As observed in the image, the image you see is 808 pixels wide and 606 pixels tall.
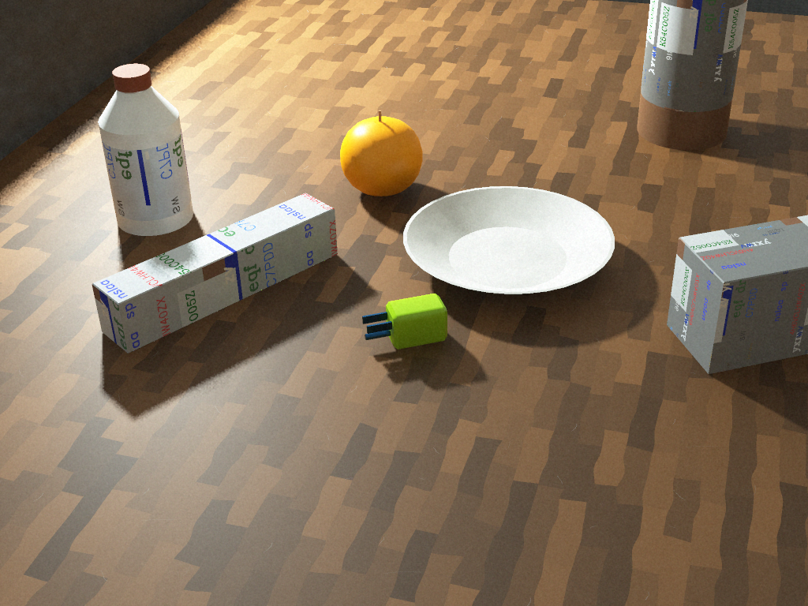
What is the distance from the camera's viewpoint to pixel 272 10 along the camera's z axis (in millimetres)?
1430

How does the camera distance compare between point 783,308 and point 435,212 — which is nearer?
point 783,308

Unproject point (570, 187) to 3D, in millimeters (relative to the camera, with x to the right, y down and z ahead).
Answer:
(153, -106, 1015)

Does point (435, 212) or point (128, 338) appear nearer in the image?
point (128, 338)

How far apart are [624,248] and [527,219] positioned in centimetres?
8.7

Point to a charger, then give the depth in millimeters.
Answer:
(410,322), 798 millimeters

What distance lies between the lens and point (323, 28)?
1.37 metres

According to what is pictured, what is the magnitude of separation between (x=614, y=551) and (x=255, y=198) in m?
0.51

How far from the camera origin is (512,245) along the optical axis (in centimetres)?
92.4

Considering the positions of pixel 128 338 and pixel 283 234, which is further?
pixel 283 234

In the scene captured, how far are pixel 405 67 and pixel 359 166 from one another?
0.33 m

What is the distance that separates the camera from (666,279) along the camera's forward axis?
0.88 meters

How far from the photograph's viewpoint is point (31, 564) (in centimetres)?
64.5

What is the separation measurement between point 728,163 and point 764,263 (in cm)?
31.7

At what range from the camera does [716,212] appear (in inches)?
38.22

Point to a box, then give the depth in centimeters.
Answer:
(214,271), 83.9 centimeters

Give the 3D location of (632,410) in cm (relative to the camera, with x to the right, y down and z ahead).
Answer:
(15.5, 7.3, 74.9)

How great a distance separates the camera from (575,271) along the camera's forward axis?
2.873ft

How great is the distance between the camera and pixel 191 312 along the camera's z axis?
0.84 meters
